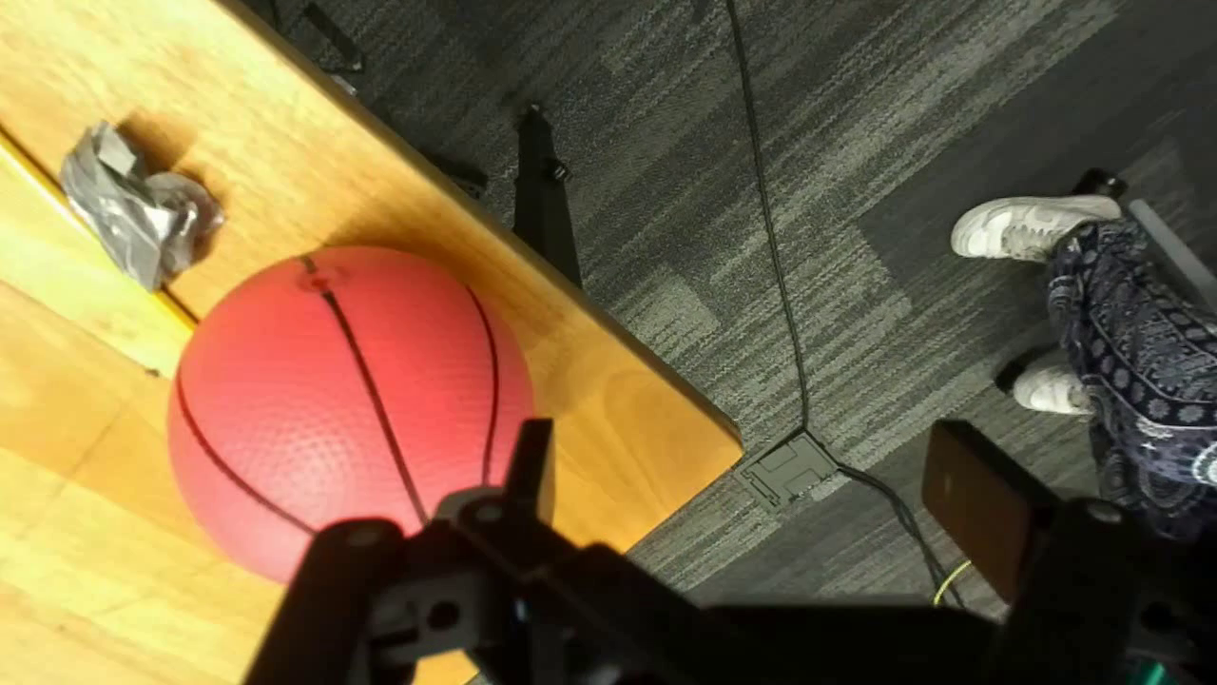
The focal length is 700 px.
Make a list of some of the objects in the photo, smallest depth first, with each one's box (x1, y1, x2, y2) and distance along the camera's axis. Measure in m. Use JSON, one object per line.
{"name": "red basketball", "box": [168, 247, 531, 581], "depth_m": 0.218}
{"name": "crumpled silver plastic wrapper", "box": [60, 122, 224, 291], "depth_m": 0.252}
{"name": "yellow pencil", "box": [0, 129, 197, 330], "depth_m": 0.261}
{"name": "white sneaker", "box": [951, 195, 1121, 262], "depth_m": 1.234}
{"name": "white sneaker", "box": [1012, 354, 1093, 415], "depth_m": 1.325}

